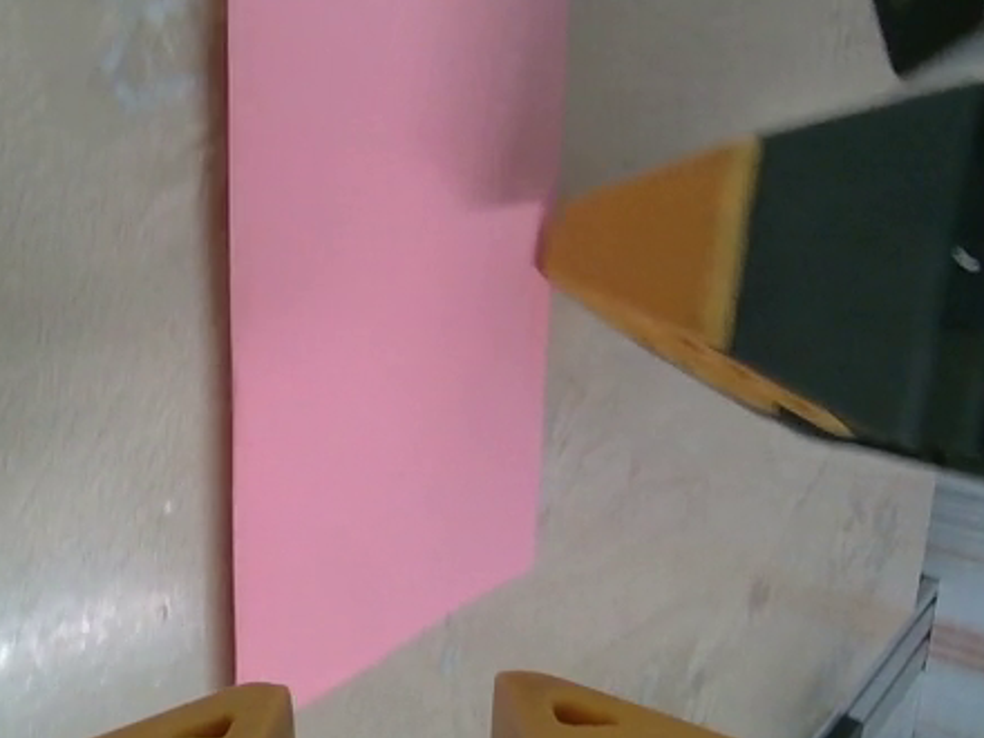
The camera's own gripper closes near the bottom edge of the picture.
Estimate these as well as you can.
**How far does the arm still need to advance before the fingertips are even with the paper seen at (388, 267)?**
Approx. 0.093m

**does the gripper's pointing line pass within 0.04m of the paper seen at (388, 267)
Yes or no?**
Yes

